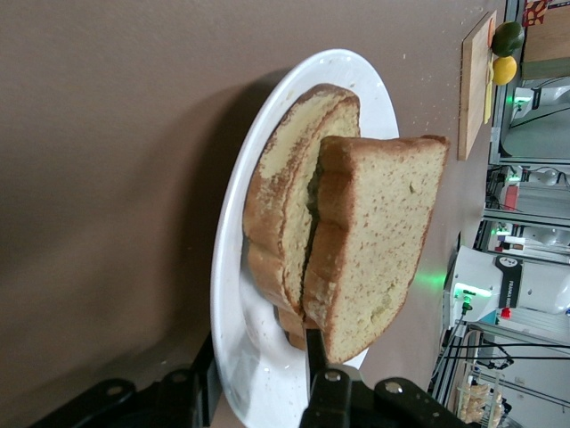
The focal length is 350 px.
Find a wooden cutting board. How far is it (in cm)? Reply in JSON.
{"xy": [476, 48], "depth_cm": 64.3}
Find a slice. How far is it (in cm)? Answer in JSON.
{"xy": [378, 185], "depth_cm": 16.9}
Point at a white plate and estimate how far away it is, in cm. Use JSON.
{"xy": [262, 369], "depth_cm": 17.4}
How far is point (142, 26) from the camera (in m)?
0.119
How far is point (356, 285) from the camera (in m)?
0.184
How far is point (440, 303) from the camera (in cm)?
75.4
